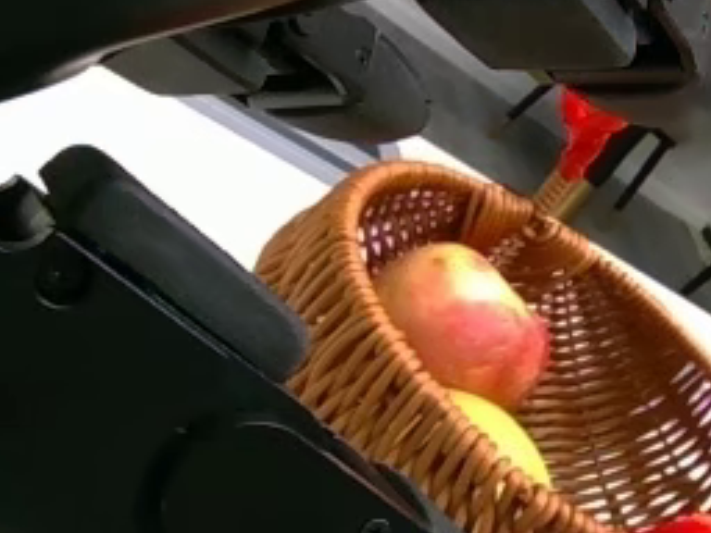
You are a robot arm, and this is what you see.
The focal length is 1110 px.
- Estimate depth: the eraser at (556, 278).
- I don't see the eraser anywhere in the frame.
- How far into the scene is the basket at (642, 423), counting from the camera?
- 40.7 centimeters
